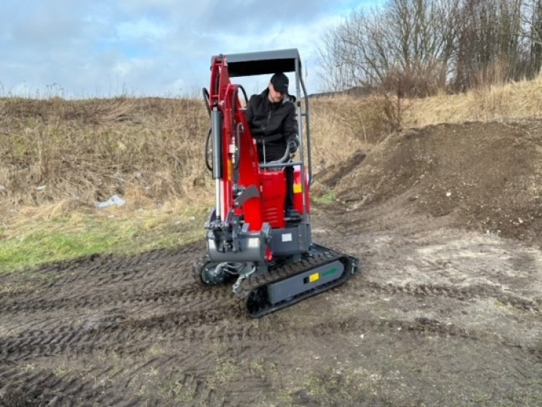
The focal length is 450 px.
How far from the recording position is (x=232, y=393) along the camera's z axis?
10.7ft

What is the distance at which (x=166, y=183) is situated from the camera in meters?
11.5

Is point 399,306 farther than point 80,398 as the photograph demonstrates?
Yes

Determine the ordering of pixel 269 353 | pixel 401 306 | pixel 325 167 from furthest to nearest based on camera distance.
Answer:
1. pixel 325 167
2. pixel 401 306
3. pixel 269 353

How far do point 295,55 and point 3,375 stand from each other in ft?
12.4

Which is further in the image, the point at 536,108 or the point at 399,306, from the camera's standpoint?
the point at 536,108

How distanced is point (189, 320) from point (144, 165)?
8.70 meters

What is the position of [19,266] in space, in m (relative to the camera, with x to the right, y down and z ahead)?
(-3.44, 0.86, 6.15)

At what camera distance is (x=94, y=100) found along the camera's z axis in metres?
14.7

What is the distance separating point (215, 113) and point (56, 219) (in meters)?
6.20

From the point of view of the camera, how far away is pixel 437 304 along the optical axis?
457 centimetres

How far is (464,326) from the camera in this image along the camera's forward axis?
161 inches

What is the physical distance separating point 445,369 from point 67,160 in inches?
410

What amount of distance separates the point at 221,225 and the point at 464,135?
787 centimetres

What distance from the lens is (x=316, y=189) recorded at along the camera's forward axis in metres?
10.7

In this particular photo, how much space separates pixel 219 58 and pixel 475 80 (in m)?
14.4

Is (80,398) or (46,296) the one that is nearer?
(80,398)

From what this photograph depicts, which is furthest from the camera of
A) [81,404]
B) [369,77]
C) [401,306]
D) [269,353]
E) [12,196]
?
[369,77]

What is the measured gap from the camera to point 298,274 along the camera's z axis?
4.60 meters

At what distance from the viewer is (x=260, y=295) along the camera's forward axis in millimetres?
4418

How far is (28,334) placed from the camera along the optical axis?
4175mm

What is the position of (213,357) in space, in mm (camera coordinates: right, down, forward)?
(-474, 1262, 3713)

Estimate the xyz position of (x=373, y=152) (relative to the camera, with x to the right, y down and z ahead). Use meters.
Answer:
(2.60, -1.30, 11.48)
